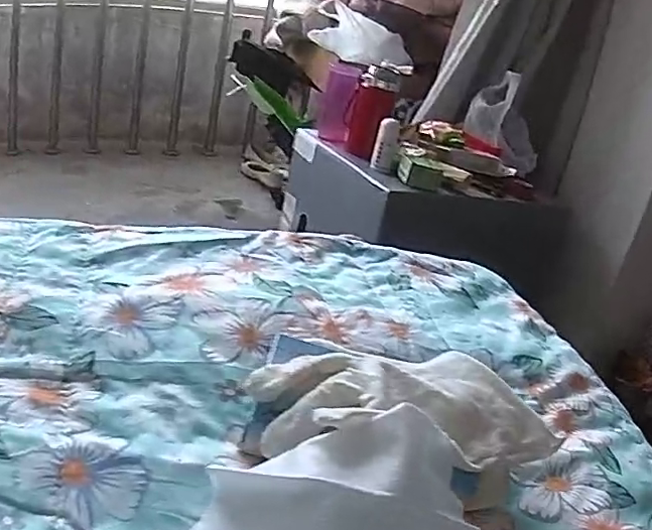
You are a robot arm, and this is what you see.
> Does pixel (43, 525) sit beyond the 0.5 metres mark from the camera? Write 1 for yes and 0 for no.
0
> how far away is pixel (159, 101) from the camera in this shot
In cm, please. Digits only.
220.7
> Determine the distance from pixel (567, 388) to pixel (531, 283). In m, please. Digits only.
1.065
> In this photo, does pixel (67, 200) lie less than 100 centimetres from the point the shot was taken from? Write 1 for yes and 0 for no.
0
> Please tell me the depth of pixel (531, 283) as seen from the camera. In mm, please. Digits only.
1464
